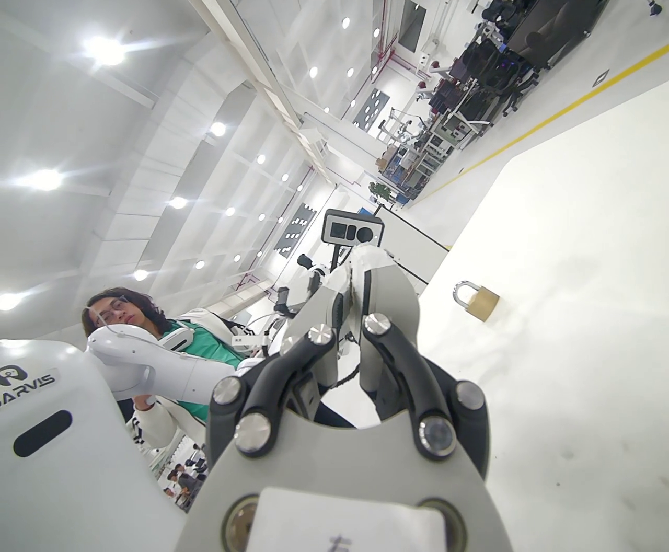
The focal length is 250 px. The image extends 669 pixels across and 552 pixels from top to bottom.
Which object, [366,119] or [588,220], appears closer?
[588,220]

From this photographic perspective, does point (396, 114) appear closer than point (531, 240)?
No

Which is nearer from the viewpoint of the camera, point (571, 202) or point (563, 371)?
point (563, 371)

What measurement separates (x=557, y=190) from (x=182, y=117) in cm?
376.8

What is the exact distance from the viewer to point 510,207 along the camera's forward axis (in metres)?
0.478

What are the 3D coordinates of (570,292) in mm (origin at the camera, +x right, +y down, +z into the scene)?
(240, 35, 249)

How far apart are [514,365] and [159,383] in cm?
65.1

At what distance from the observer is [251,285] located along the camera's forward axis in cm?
661.1

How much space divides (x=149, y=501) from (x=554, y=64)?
16.306ft

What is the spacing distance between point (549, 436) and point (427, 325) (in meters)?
0.331

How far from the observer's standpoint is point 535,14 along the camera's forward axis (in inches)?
100.09

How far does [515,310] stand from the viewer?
310 mm

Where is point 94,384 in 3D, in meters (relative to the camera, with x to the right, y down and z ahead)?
(-0.370, 0.189, 0.336)

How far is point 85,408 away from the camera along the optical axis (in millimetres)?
302

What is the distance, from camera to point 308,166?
640.6 centimetres

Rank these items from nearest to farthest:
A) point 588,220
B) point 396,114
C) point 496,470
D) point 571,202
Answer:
point 496,470 → point 588,220 → point 571,202 → point 396,114

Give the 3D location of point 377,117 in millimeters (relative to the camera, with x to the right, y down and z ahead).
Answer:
(944, -3556, 6161)

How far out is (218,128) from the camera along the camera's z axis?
139.65 inches

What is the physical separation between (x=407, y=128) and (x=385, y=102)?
903 millimetres

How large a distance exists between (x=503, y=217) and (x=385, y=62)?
740.4 centimetres

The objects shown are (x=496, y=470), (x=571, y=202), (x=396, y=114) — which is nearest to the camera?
(x=496, y=470)

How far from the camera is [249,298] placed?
6.405m

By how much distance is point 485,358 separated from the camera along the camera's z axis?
0.309 meters
